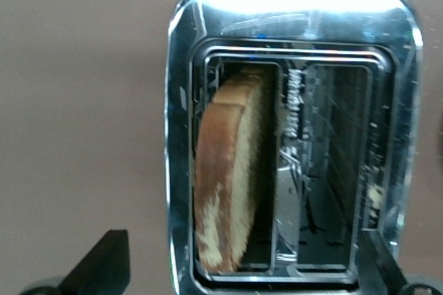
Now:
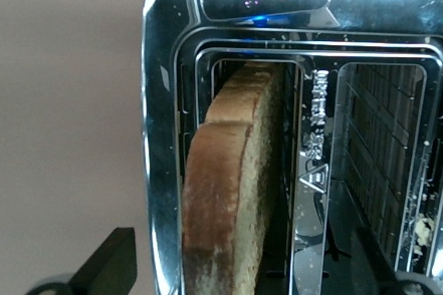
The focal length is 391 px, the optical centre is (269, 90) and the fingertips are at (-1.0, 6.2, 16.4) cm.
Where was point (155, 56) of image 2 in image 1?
[176, 58]
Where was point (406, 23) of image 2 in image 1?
[354, 36]
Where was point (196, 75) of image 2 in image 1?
[205, 74]
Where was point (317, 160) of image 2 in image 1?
[293, 136]
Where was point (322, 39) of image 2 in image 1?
[296, 47]
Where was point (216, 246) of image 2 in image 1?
[218, 183]
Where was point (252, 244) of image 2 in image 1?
[245, 203]
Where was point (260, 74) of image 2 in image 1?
[252, 76]
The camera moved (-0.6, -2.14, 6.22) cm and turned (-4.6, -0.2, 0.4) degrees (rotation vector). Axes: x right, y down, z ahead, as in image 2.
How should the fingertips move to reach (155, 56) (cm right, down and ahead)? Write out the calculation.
Match in image 1: (176, 58)
Lens distortion: small
Corrected for the turn = (176, 58) rotated by (4.6, 0.2, -0.4) degrees = (176, 27)
Parallax in y = 27 − 56 = -29 px
Pixels from centre = 27 − 90 = -63 px
Depth = (focal length × move down − pixels from centre × move ahead) ÷ parallax = (391 × (-2.14) − (-63) × 6.22) ÷ (-29) = (-836.74 − (-391.86)) ÷ (-29) = -444.88 ÷ (-29) = 15.3 cm
Right of the camera = (x − centre x) × depth ÷ focal length = (155 − 269) × 15.3 ÷ 391 = -4.5 cm
Down from the camera = (y − centre y) × depth ÷ focal length = (56 − 90) × 15.3 ÷ 391 = -1.3 cm
From the fingertips = (right, down, depth) − fingertips = (-4.5, -1.3, 15.3) − (-1.0, 6.2, 16.4) = (-3.5, -7.5, -1.1) cm
Is that point where the fingertips would close? no
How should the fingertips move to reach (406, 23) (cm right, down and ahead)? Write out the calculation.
Match in image 1: (354, 36)
Lens distortion: small
Corrected for the turn = (354, 36) rotated by (4.6, 0.2, -0.4) degrees = (356, 3)
Parallax in x = 356 − 406 = -50 px
Pixels from centre = 356 − 269 = 87 px
Depth = (focal length × move right − pixels from centre × move ahead) ÷ parallax = (391 × (-0.6) − 87 × 6.22) ÷ (-50) = (-234.6 − 541.14) ÷ (-50) = -775.74 ÷ (-50) = 15.5 cm
Right of the camera = (x − centre x) × depth ÷ focal length = (406 − 269) × 15.5 ÷ 391 = 5.4 cm
Down from the camera = (y − centre y) × depth ÷ focal length = (23 − 90) × 15.5 ÷ 391 = -2.7 cm
From the fingertips = (right, down, depth) − fingertips = (5.4, -2.7, 15.5) − (-1.0, 6.2, 16.4) = (6.4, -8.9, -0.9) cm
Is that point where the fingertips would close? no
